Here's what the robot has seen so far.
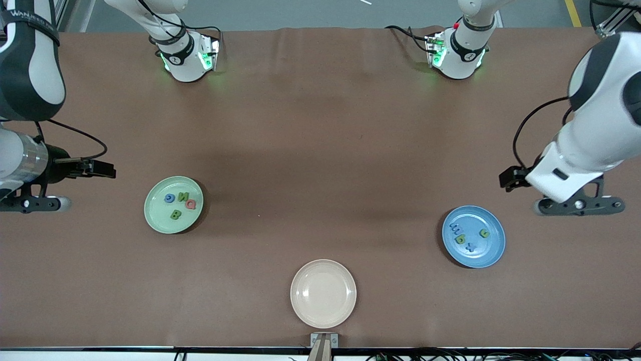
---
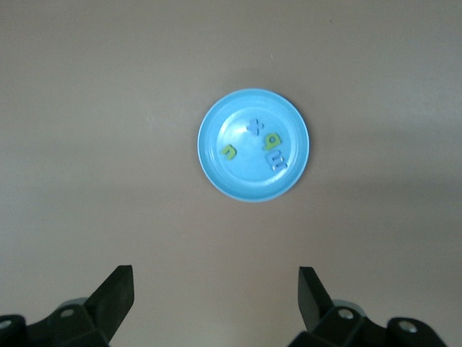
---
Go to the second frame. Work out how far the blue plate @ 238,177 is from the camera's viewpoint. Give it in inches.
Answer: 20.9in
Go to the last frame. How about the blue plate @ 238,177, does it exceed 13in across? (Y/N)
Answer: N
